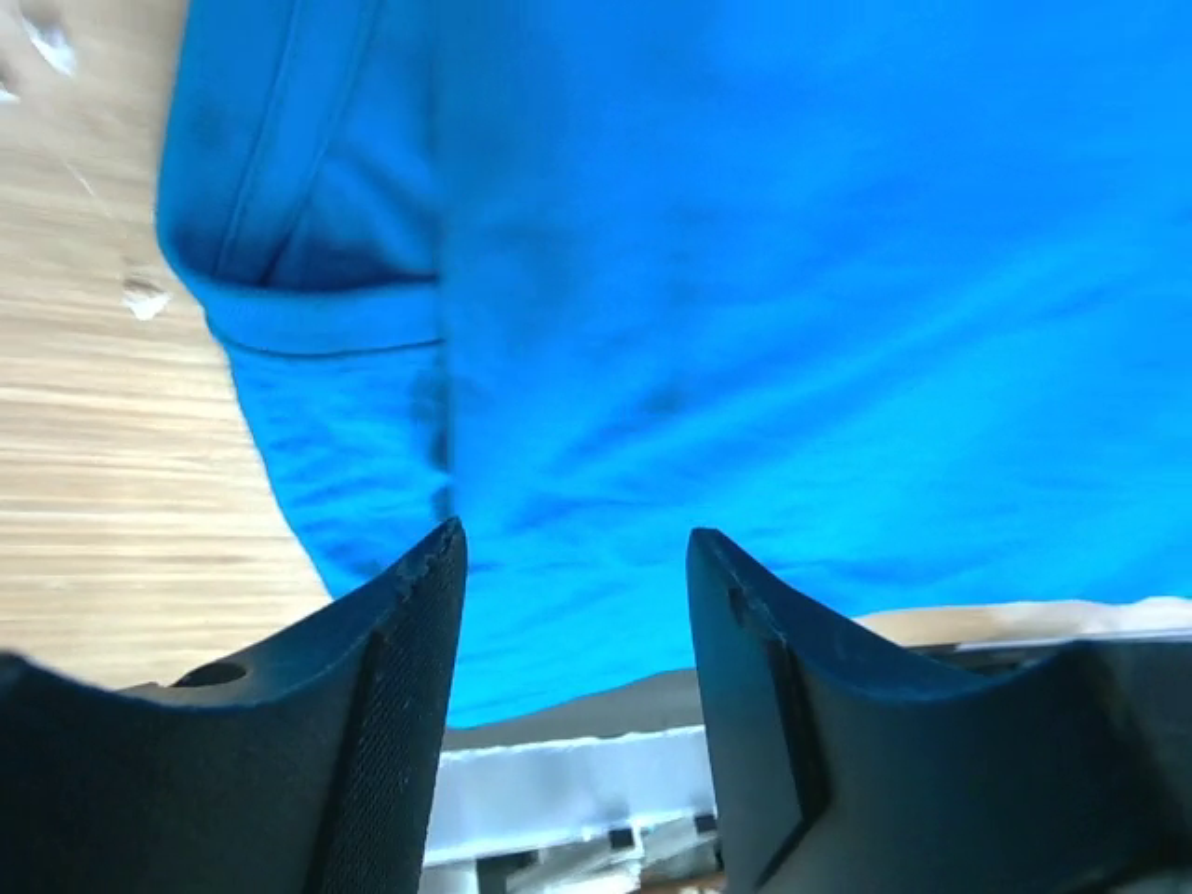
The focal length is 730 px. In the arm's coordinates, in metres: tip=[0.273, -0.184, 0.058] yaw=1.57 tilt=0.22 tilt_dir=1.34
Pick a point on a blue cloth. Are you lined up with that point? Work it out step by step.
Blue cloth: at (822, 280)
Spot straight below the gripper: (542, 378)
Gap right in the image: about 0.066 m
Gap up in the image: about 0.020 m
Image right, in the arm's axes = (cos(yaw), sin(yaw)) = (cos(1.57), sin(1.57)) = (0.001, 1.000)
Image up, in the arm's axes = (-sin(yaw), cos(yaw)) = (-1.000, 0.001)
Move = gap right * image right + gap up * image up = 0.066 * (0.001, 1.000) + 0.020 * (-1.000, 0.001) = (-0.020, 0.066) m
Goal = tip + move = (0.273, -0.184) + (-0.020, 0.066) = (0.253, -0.118) m
Distance to move = sqrt((-0.020)^2 + 0.066^2) = 0.069 m
Lined up (within 0.02 m)? 0.069 >= 0.02, so no
